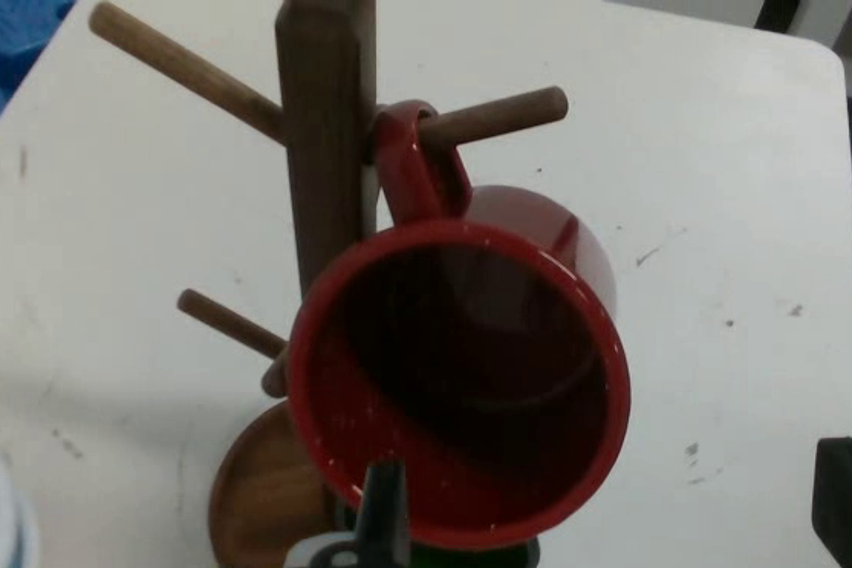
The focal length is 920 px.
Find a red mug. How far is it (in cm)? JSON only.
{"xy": [456, 351], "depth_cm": 33.8}
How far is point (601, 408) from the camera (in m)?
0.27
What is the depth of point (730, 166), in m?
0.65
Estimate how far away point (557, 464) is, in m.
0.29
